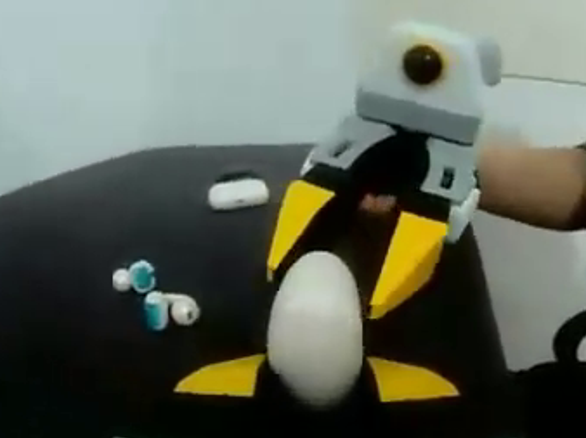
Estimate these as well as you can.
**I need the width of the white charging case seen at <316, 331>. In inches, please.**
1.1 inches

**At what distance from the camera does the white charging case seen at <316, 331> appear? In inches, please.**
3.8 inches

